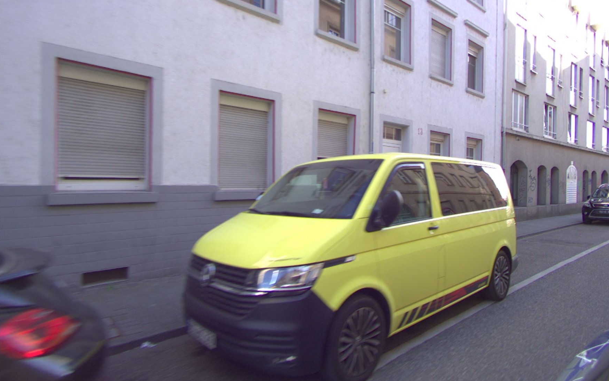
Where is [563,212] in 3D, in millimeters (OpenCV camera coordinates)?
(12894, 1047, 16935)

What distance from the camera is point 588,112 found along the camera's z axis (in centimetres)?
1923

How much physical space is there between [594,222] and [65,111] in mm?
18448

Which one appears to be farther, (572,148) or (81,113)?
(572,148)

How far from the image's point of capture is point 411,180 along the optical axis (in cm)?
384

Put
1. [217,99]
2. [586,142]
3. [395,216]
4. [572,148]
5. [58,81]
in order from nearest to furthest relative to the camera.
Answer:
[395,216], [58,81], [217,99], [572,148], [586,142]

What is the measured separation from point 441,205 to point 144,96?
4363 mm

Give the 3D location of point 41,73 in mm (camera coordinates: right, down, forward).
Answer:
(-3204, -1368, 4238)

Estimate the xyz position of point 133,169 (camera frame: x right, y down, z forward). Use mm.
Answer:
(-2519, -301, 5111)

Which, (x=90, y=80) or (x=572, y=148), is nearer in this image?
(x=90, y=80)

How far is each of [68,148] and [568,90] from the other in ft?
69.8

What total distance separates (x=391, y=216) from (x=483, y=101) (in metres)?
10.1

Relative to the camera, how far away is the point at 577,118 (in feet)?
60.0

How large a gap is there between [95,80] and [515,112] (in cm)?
1457

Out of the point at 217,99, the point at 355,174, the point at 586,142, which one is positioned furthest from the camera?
the point at 586,142

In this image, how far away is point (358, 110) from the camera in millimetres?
7812

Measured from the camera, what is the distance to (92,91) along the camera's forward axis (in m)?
4.76

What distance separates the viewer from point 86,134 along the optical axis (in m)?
4.70

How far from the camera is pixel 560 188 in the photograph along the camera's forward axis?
16957 mm

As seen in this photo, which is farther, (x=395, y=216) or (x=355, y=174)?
(x=395, y=216)

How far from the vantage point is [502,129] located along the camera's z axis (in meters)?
12.8

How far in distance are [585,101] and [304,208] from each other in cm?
2275

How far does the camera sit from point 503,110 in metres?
12.8
